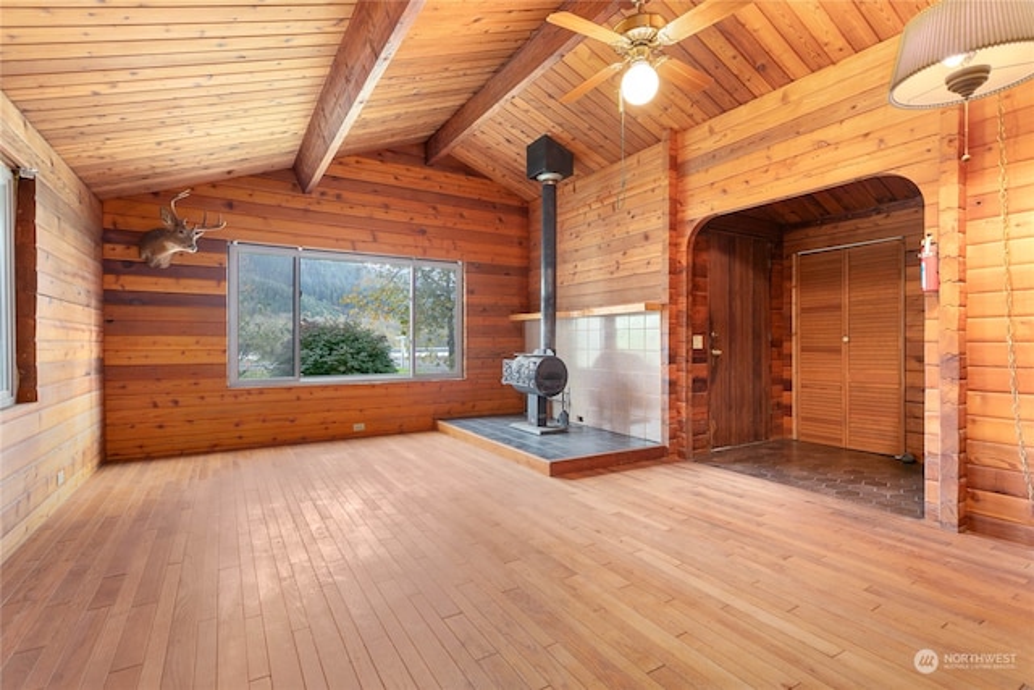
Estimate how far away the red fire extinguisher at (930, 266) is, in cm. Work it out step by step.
Opposite edges: (927, 233), (931, 292)
True span ≈ 35.5 cm
Apparent span = √((931 - 927)² + (292 - 233)²) = 59 px
Focal length ≈ 500 px
Depth = focal length × true span / apparent span = 500 × 35.5 / 59 = 300.8 cm
